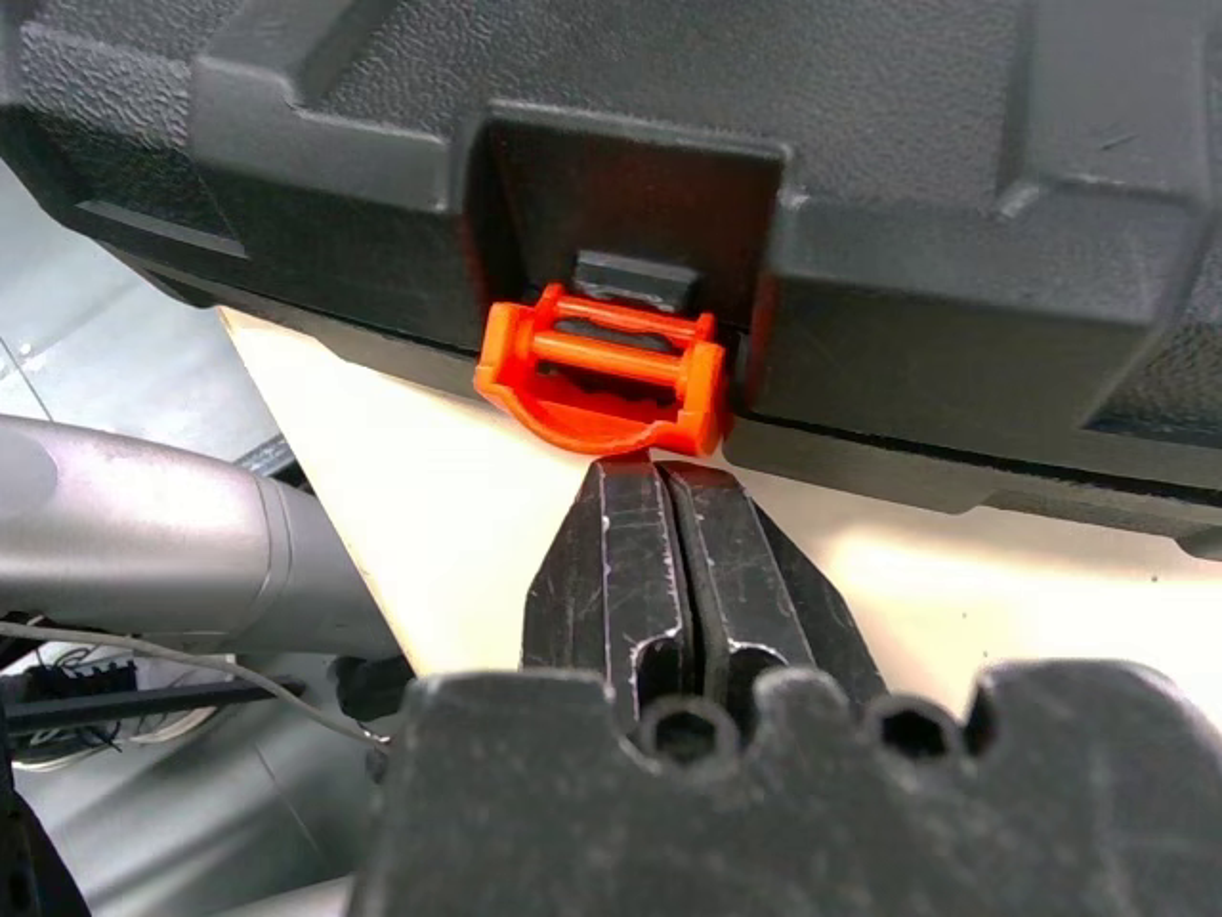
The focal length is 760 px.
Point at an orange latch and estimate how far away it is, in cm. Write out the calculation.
Position in the image: (606, 375)
Edge pixels: (589, 453), (620, 304)
Apparent span = sqrt((620 - 589)^2 + (453 - 304)^2) = 152 px
Physical span: about 1.8 cm
Depth = focal length * physical span / apparent span = 760 * 1.8 / 152 = 9.0 cm
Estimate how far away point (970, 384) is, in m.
0.077
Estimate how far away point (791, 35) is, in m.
0.085
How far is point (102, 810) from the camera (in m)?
0.778
